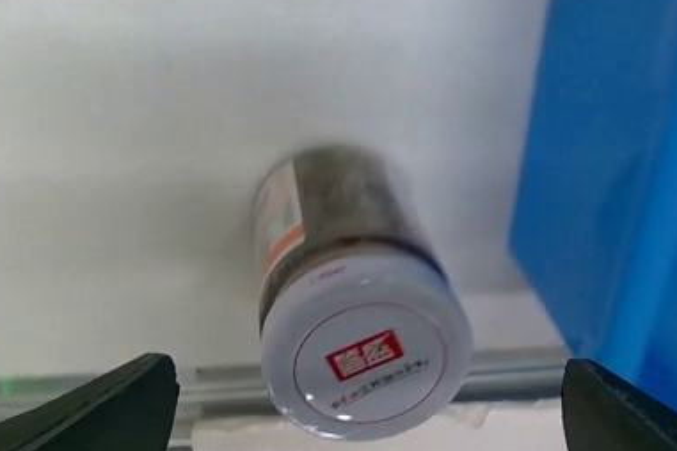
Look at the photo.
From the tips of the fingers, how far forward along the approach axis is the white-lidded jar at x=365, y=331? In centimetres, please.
3.1 centimetres

